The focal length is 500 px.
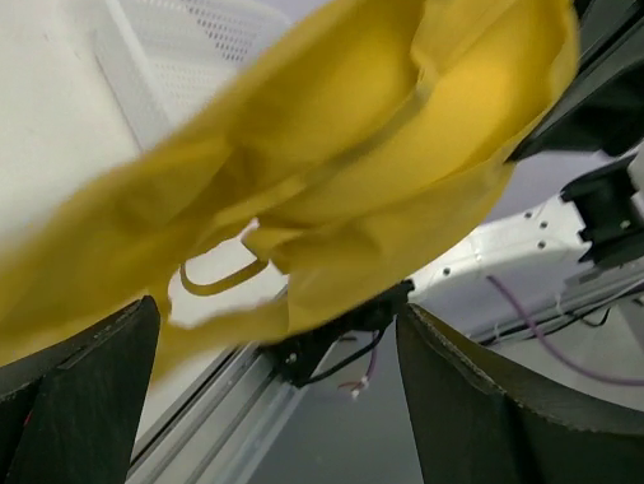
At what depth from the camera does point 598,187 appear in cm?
52.6

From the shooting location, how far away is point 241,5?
0.701 m

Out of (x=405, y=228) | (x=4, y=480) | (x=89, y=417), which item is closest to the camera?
(x=4, y=480)

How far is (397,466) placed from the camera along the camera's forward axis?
63.2 cm

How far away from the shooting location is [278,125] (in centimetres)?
16.5

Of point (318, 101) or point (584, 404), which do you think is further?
point (318, 101)

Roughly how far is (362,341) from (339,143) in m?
0.527

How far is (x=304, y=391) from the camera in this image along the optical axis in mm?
580

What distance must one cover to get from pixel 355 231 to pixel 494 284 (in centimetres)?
71.0

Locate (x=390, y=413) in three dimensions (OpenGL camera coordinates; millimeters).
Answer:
(91, -230, -670)

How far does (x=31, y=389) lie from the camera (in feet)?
0.260

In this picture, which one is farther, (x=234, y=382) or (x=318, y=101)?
(x=234, y=382)

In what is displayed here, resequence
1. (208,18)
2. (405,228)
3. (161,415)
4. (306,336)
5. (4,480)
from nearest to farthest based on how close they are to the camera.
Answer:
1. (4,480)
2. (405,228)
3. (161,415)
4. (306,336)
5. (208,18)

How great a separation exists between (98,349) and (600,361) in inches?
37.46

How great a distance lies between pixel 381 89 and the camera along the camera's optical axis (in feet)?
0.516

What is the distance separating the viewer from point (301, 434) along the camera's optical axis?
1.792 feet

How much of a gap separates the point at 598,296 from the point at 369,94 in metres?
0.718

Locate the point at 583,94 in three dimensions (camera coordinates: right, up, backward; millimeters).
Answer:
(88, 50, -173)

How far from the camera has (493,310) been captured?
2.791 feet

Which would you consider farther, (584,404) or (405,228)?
(405,228)

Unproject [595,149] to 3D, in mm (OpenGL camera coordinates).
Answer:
(119, 40, -222)

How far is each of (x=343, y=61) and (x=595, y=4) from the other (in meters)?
0.095

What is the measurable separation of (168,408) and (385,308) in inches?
9.48
